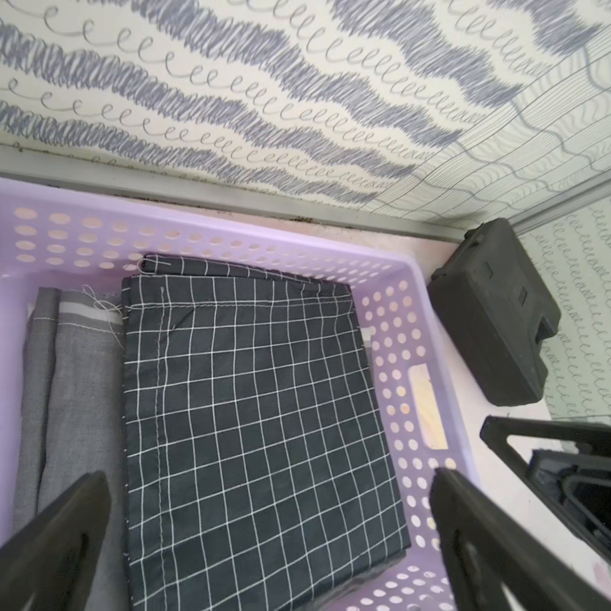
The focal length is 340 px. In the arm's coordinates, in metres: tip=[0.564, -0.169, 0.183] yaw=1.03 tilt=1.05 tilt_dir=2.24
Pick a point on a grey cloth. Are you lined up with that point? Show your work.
Grey cloth: at (84, 412)
Spot straight below the gripper: (155, 488)
Error right in the picture ~ -0.042 m
Error up in the picture ~ 0.035 m
Picture right, in the arm's axes = (cos(yaw), sin(yaw)) = (cos(1.03), sin(1.03)) = (0.515, 0.857)
Picture up, in the arm's axes = (-sin(yaw), cos(yaw)) = (-0.857, 0.515)
Move = error right * picture right + error up * picture up = -0.042 * (0.515, 0.857) + 0.035 * (-0.857, 0.515) = (-0.052, -0.018) m
Goal = tip + move = (0.564, -0.169) + (-0.052, -0.018) = (0.512, -0.187) m
Distance to move = sqrt((-0.052)**2 + (-0.018)**2) = 0.055 m
Lined up (within 0.02 m)? 0.055 >= 0.02, so no
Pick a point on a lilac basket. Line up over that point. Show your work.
Lilac basket: at (16, 236)
Spot straight below the gripper: (155, 488)
Error right in the picture ~ -0.093 m
Error up in the picture ~ 0.111 m
Picture right, in the arm's axes = (cos(yaw), sin(yaw)) = (cos(1.03), sin(1.03)) = (0.515, 0.857)
Picture up, in the arm's axes = (-sin(yaw), cos(yaw)) = (-0.857, 0.515)
Move = error right * picture right + error up * picture up = -0.093 * (0.515, 0.857) + 0.111 * (-0.857, 0.515) = (-0.143, -0.023) m
Goal = tip + move = (0.564, -0.169) + (-0.143, -0.023) = (0.421, -0.192) m
Distance to move = sqrt((-0.143)**2 + (-0.023)**2) = 0.145 m
Lined up before moving (within 0.02 m)? 0.145 >= 0.02, so no
